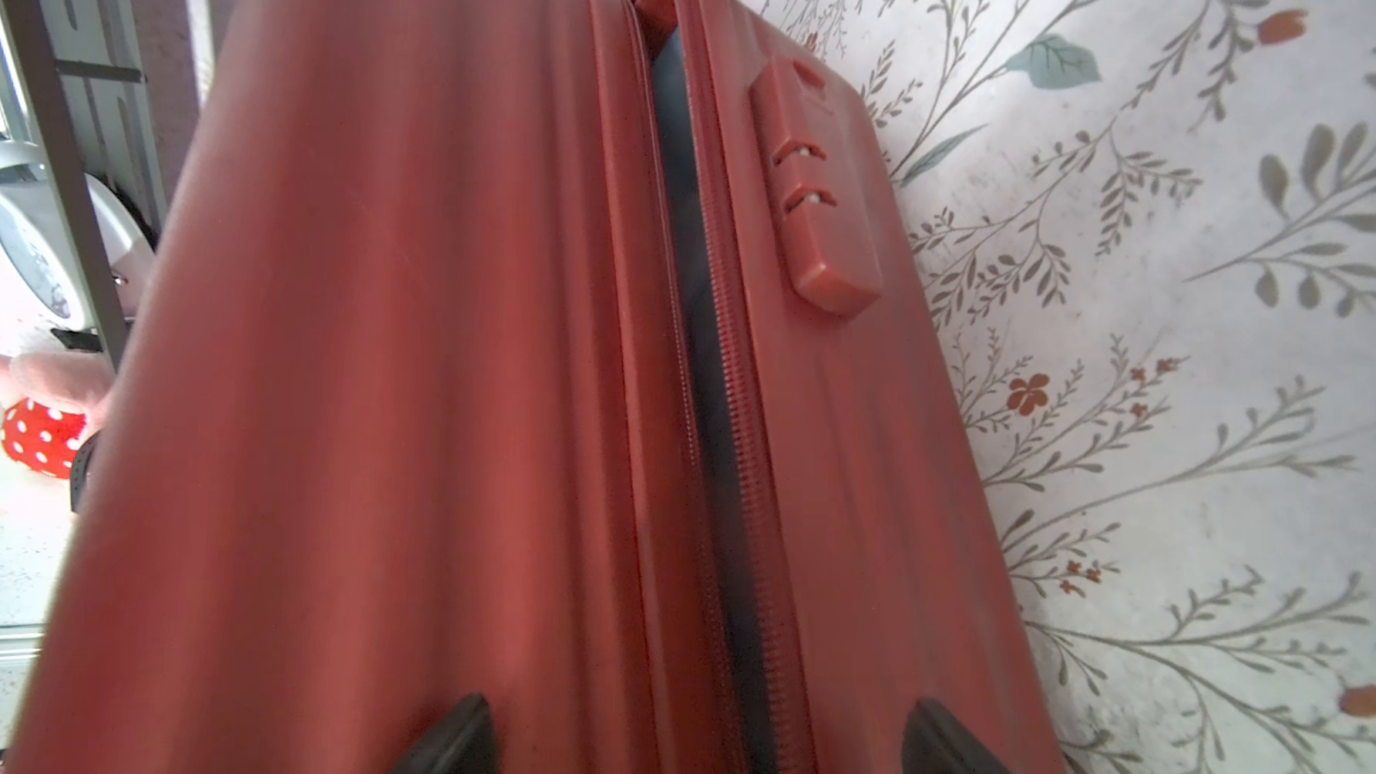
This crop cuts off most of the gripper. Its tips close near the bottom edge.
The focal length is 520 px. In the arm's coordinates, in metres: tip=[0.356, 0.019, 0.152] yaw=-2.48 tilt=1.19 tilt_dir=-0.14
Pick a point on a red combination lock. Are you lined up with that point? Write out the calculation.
Red combination lock: at (820, 183)
Going straight down, the gripper lands at: (986, 694)
Error right in the picture ≈ 0.005 m (as if seen from straight overhead; perspective puts the point's pixel left of the landing spot)
Error up in the picture ≈ 0.123 m
Picture right, in the arm's axes = (cos(yaw), sin(yaw)) = (cos(-2.48), sin(-2.48)) = (-0.789, -0.614)
Picture up, in the arm's axes = (-sin(yaw), cos(yaw)) = (0.614, -0.789)
Move = error right * picture right + error up * picture up = 0.005 * (-0.789, -0.614) + 0.123 * (0.614, -0.789) = (0.072, -0.100) m
New position = tip + move = (0.356, 0.019) + (0.072, -0.100) = (0.428, -0.081) m
Length of the move = sqrt(0.072^2 + (-0.100)^2) = 0.123 m
Lined up (within 0.02 m)? 0.123 >= 0.02, so no
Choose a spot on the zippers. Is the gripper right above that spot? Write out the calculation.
Zippers: at (753, 545)
Going straight down, the gripper lands at: (986, 694)
Error right in the picture ≈ -0.001 m
Error up in the picture ≈ 0.033 m
Picture right, in the arm's axes = (cos(yaw), sin(yaw)) = (cos(-2.48), sin(-2.48)) = (-0.789, -0.614)
Picture up, in the arm's axes = (-sin(yaw), cos(yaw)) = (0.614, -0.789)
Move = error right * picture right + error up * picture up = -0.001 * (-0.789, -0.614) + 0.033 * (0.614, -0.789) = (0.021, -0.025) m
New position = tip + move = (0.356, 0.019) + (0.021, -0.025) = (0.377, -0.006) m
Length of the move = sqrt(0.021^2 + (-0.025)^2) = 0.033 m
Lined up (within 0.02 m)? 0.033 >= 0.02, so no
